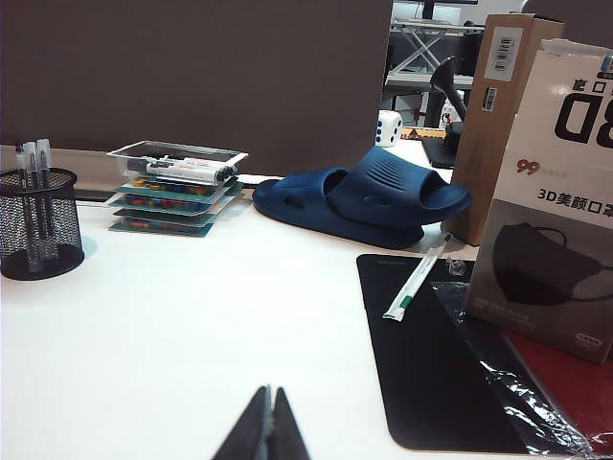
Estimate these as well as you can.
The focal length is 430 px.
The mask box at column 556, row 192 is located 34.0 cm from the end effector's fingertips.
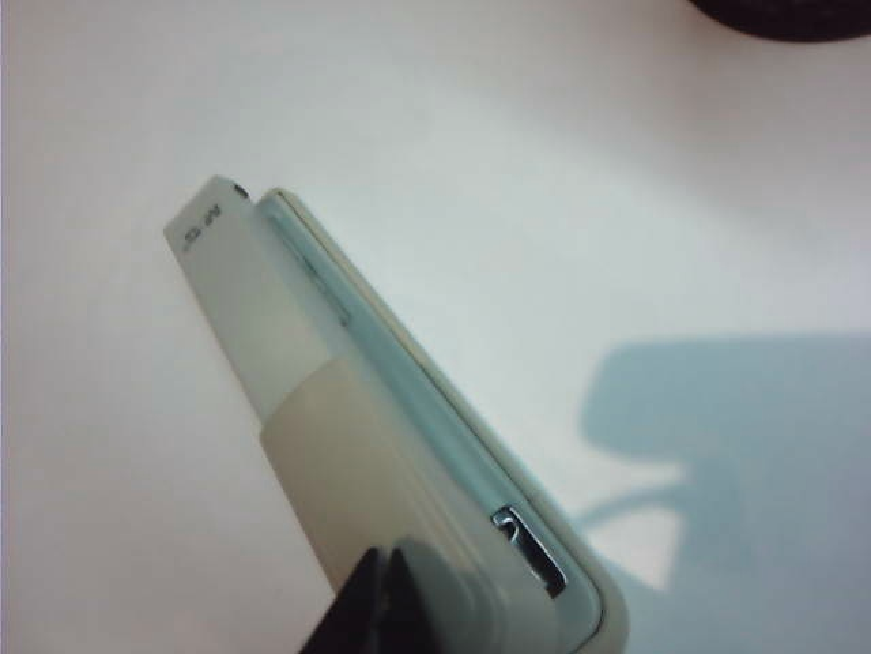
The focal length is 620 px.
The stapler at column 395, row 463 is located 2.0 cm from the end effector's fingertips.
